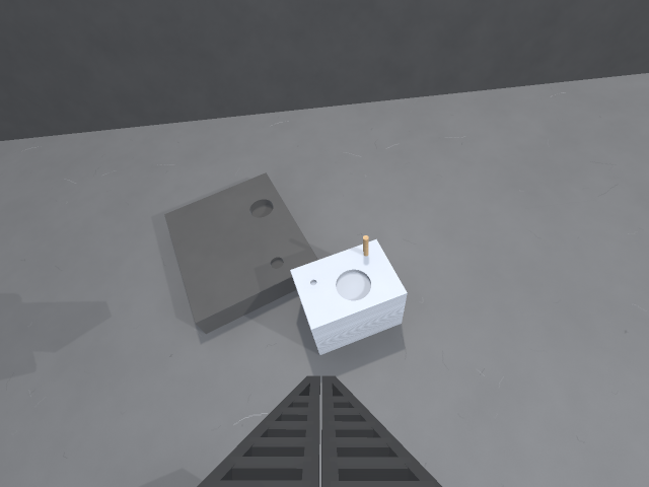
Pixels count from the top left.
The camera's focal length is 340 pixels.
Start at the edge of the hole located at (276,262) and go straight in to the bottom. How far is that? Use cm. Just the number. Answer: 0.4
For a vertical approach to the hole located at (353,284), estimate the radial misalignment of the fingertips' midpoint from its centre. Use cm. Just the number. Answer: 10.6
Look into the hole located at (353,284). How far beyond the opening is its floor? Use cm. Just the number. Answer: 0.4
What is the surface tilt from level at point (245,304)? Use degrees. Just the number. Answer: 89
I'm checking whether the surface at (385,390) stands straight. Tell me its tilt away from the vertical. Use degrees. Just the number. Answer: 90
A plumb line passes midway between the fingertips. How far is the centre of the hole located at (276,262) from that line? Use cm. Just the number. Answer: 16.4
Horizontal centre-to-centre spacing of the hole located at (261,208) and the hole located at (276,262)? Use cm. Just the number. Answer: 7.7
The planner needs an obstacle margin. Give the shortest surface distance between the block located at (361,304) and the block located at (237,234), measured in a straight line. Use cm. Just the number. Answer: 1.4
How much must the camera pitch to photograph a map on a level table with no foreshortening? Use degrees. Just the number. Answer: 36
